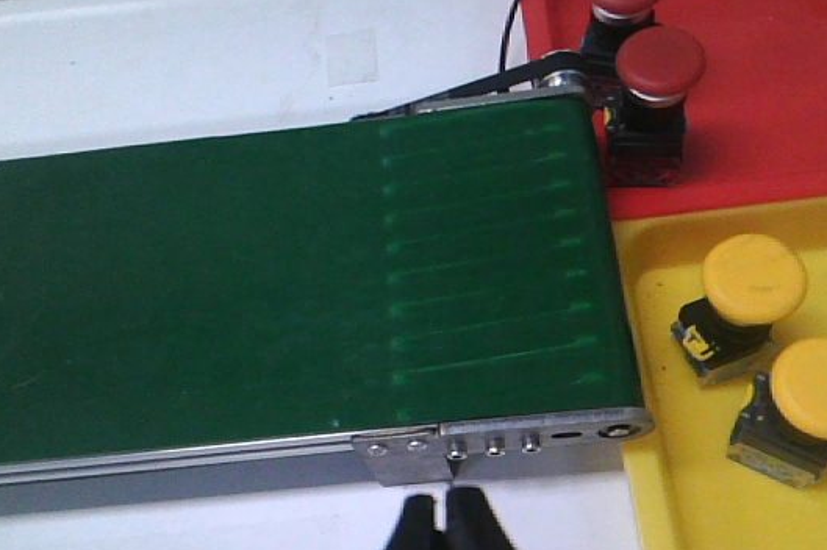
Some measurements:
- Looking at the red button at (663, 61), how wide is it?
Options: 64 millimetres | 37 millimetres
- 37 millimetres
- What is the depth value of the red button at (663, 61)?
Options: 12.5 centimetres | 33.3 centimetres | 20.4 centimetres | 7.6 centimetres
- 33.3 centimetres
